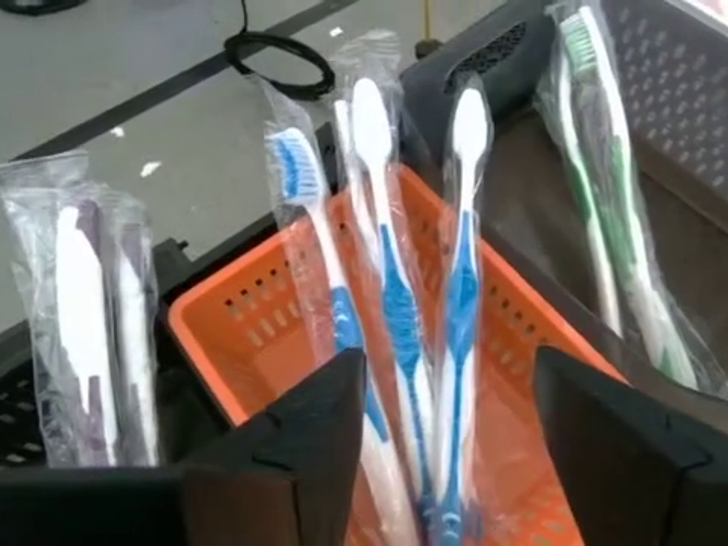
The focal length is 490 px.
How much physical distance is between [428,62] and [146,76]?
1.551 m

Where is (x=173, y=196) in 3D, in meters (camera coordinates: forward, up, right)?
(1.306, 0.197, -0.487)

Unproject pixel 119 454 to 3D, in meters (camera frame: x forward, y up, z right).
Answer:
(0.163, -0.059, -0.079)

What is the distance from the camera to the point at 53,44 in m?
1.590

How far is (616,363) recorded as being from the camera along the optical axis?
168mm

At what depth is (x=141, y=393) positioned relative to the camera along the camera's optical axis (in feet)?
0.558

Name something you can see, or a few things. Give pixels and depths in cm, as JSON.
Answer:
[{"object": "green-handled wrapped toothbrush", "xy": [602, 197], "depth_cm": 21.5}]

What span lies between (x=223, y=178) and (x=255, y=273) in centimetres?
119.8

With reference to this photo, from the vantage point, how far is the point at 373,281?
0.181 m

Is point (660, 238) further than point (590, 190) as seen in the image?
Yes

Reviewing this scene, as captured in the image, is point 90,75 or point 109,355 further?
point 90,75

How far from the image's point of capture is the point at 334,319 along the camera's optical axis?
182 millimetres

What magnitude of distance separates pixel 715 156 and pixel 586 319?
0.142 metres

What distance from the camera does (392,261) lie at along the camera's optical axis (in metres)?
0.177

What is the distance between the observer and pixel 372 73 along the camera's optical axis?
0.580 ft

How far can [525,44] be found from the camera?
23.6cm

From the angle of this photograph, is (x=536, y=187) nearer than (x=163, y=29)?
Yes

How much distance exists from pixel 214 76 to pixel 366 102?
1480 mm
